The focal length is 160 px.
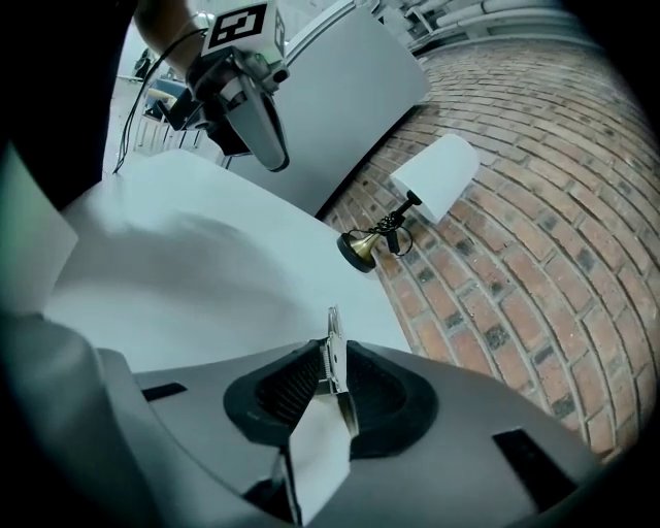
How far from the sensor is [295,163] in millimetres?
606

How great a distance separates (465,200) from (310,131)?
0.612 meters

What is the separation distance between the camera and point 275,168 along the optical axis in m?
0.154

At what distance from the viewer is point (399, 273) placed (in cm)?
40.0

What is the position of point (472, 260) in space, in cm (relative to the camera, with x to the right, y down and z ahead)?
(29.8, -0.8, 26.3)

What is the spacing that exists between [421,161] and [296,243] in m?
0.322

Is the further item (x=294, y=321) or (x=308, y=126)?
(x=308, y=126)

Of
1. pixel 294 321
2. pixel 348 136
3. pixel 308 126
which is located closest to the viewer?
pixel 294 321

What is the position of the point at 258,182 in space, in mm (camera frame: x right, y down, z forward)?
(-338, -378, 627)

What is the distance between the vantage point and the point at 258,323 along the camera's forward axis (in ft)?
0.509

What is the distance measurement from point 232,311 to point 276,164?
0.167m

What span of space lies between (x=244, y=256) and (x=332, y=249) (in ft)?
0.711

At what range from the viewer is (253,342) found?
0.452ft

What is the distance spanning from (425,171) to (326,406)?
0.420 m

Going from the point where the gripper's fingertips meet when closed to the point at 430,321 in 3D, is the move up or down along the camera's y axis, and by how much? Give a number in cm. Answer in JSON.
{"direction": "down", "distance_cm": 7.2}

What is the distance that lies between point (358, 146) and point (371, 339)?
0.749 meters

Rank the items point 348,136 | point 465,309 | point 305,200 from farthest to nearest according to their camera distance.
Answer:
1. point 305,200
2. point 348,136
3. point 465,309

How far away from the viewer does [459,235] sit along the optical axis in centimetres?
30.0

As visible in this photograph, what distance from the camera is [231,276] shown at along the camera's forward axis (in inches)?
6.65

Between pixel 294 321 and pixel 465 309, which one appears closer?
pixel 294 321

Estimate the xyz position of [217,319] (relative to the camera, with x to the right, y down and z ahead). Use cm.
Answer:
(-11.4, 5.4, 12.9)

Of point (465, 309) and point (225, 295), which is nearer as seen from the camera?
point (225, 295)

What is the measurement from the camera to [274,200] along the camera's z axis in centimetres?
35.2

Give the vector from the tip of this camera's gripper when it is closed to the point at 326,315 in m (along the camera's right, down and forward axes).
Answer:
(-0.001, 0.023, 0.120)

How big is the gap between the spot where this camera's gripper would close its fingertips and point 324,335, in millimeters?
102

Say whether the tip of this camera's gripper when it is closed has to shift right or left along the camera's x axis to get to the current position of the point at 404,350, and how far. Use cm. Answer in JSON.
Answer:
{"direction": "right", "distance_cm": 16.0}

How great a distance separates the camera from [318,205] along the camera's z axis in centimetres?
78.0
